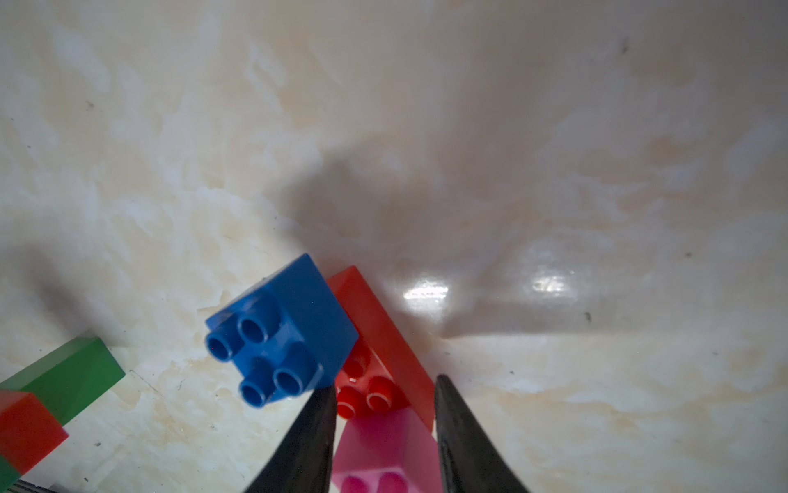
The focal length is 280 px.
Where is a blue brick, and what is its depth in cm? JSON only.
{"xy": [283, 331], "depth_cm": 7.6}
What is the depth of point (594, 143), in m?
0.074
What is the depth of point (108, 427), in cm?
24.1
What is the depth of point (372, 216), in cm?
9.9
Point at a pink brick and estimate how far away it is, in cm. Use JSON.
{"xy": [387, 450], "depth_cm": 9.1}
